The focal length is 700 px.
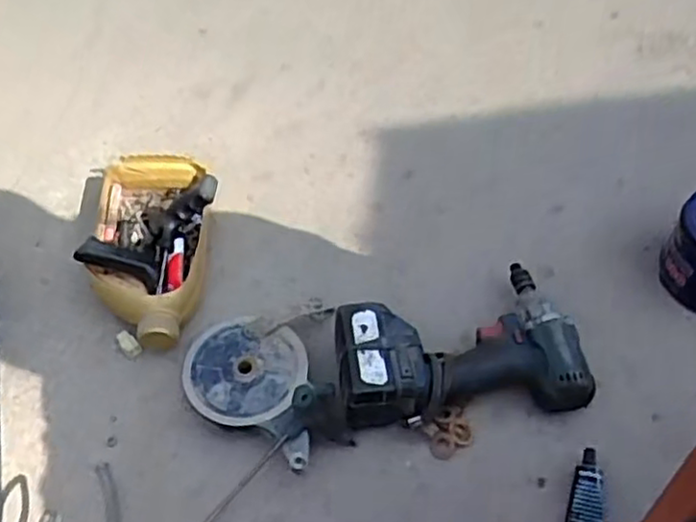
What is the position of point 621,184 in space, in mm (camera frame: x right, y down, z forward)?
(316, -88, 824)

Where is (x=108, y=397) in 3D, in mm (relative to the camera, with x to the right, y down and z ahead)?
(-247, 141, 712)

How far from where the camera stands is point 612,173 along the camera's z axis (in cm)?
82.6

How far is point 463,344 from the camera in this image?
0.74 m

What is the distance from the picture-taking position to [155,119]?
90.9 cm

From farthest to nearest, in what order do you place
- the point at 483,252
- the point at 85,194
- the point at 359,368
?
1. the point at 85,194
2. the point at 483,252
3. the point at 359,368

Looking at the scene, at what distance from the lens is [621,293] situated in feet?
2.50

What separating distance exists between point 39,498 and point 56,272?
26.3 centimetres

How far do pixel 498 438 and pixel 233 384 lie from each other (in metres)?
0.26

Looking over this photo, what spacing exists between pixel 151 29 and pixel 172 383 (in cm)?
49.1

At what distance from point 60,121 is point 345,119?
382 millimetres

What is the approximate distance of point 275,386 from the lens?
68.2 centimetres

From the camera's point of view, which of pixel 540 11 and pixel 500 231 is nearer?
pixel 500 231

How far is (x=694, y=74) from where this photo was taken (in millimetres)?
896

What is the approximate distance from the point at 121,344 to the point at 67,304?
3.46 inches

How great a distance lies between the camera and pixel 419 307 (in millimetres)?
756

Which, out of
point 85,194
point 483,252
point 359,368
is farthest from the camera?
point 85,194

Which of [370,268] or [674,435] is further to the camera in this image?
[370,268]

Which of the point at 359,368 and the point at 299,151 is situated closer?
the point at 359,368

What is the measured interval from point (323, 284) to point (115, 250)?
228 millimetres

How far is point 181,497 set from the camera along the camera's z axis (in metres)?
0.65

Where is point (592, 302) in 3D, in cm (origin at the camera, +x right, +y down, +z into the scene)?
(26.0, 4.4, 75.6)

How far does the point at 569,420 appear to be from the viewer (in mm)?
680
